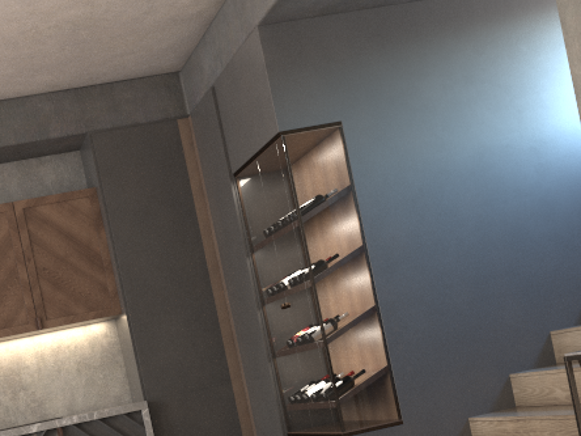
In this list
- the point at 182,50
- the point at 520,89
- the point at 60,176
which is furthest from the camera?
the point at 60,176

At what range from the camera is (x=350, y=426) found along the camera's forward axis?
19.9 feet

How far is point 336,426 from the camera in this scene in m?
6.10

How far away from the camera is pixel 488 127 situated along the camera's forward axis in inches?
258

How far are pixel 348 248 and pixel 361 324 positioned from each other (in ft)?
1.33

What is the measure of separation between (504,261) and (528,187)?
16.7 inches

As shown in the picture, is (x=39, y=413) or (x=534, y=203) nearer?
(x=534, y=203)

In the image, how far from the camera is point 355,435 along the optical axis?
605cm

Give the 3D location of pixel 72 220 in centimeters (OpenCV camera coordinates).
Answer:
(-144, 1, 769)

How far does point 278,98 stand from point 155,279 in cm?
188

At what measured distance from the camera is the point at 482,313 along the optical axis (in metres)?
6.37

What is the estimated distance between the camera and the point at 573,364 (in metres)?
6.02

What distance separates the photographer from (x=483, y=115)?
6.57 m

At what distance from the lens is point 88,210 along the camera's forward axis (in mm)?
7732

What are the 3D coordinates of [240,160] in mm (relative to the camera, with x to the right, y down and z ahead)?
(-301, -333, 6966)

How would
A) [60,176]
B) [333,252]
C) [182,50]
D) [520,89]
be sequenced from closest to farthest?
[333,252] → [520,89] → [182,50] → [60,176]

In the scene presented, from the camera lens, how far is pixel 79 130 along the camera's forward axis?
7667 mm

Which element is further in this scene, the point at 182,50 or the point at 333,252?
the point at 182,50

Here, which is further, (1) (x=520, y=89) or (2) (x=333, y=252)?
(1) (x=520, y=89)

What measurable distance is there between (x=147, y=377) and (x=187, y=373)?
27 centimetres

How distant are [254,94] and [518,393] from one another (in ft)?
7.04

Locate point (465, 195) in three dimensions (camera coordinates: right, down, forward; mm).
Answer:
(925, -104, 6456)

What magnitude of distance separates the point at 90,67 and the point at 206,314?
1.74m
